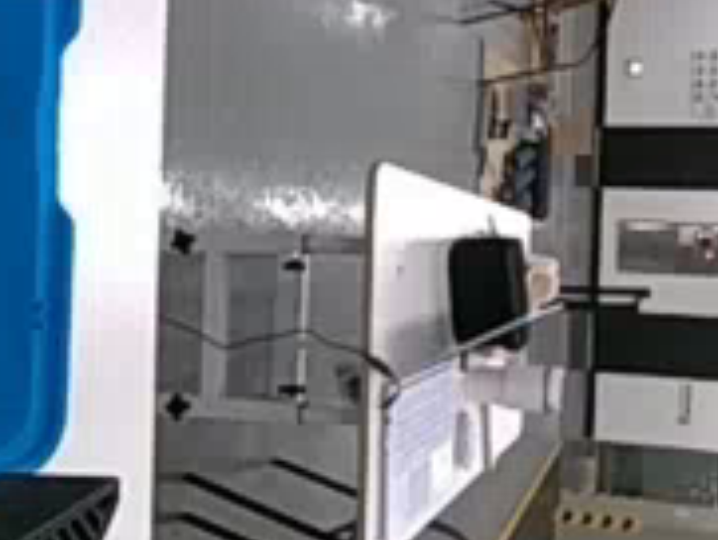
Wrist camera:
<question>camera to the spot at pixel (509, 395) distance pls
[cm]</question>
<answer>171.6 centimetres, roughly.</answer>
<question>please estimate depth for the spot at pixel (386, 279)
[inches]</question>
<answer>Looks like 50.4 inches.</answer>
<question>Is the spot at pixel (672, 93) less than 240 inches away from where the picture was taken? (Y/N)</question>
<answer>N</answer>
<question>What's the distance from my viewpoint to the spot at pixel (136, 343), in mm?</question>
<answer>Roughly 610 millimetres from the viewpoint.</answer>
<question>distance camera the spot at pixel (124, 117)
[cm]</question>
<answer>I'd estimate 58.1 centimetres.</answer>
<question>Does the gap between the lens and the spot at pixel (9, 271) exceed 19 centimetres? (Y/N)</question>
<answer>Y</answer>
